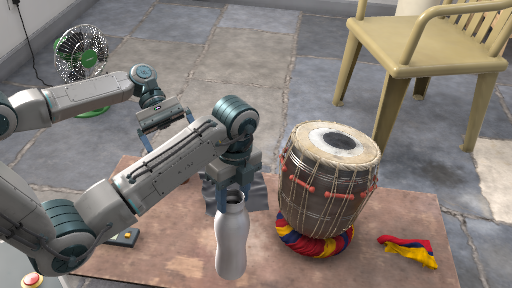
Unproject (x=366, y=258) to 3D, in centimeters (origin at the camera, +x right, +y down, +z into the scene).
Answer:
(35.3, 36.6, 148.9)

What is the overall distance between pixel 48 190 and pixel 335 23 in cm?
212.9

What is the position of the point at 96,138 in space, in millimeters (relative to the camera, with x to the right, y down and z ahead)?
(-666, -23, 1945)

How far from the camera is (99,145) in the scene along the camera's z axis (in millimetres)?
1908

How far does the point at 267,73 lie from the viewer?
8.131 feet

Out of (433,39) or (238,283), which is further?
(433,39)

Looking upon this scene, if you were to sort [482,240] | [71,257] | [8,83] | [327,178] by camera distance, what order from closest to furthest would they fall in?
[71,257]
[327,178]
[482,240]
[8,83]

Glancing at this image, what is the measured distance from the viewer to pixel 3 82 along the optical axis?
2.27 metres

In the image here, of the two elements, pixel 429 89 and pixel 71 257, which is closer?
pixel 71 257

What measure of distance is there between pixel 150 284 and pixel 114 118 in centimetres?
93.1

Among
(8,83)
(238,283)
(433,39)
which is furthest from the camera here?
(8,83)

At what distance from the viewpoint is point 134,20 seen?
2.96 meters

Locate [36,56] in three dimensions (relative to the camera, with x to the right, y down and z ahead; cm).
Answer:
(-118.0, -47.0, 250.4)

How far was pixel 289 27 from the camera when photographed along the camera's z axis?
2.99 meters

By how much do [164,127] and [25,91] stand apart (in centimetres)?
33.2

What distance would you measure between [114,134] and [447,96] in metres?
1.64

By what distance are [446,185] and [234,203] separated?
3.637ft

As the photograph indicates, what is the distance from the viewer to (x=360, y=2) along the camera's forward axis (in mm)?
1962

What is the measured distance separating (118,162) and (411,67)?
45.68 inches

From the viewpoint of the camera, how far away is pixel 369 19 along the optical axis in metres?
2.01

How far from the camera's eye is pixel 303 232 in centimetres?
142.3

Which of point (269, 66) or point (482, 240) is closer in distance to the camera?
point (482, 240)

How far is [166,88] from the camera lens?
230.1 centimetres
